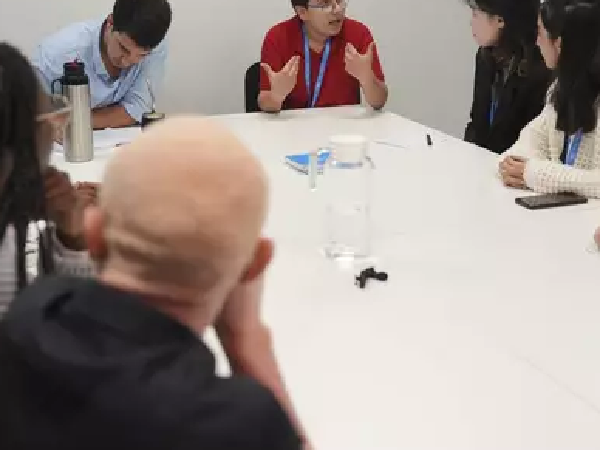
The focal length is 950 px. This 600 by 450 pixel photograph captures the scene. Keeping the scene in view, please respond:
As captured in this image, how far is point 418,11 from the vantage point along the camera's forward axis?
4780 mm

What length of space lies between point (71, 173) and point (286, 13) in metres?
2.10

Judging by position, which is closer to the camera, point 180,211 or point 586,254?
point 180,211

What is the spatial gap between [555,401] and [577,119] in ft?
3.95

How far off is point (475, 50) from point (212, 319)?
429 cm

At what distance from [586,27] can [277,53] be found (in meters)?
1.49

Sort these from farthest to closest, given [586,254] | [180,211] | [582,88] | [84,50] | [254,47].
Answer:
[254,47], [84,50], [582,88], [586,254], [180,211]

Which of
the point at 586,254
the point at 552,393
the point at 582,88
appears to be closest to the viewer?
the point at 552,393

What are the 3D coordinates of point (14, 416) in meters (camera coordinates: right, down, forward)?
(-0.25, 0.17, 0.83)

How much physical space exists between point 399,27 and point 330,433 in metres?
3.67

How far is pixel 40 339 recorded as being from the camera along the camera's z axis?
83cm

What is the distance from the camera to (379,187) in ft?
8.31

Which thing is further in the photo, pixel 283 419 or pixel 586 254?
pixel 586 254

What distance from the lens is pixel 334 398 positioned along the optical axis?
1454 mm

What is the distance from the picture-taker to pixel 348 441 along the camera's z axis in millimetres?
1341

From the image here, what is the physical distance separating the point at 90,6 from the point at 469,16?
1955mm

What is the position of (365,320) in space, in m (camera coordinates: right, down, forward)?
(0.12, 0.17, 1.73)

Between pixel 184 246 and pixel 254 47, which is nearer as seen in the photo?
pixel 184 246

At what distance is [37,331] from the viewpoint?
2.74ft

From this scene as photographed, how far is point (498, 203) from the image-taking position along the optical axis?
2.43 meters

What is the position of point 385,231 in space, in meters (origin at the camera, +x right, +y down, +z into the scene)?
(0.20, 0.01, 2.19)

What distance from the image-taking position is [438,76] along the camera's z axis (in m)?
4.95

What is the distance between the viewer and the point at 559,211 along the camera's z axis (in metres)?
2.38
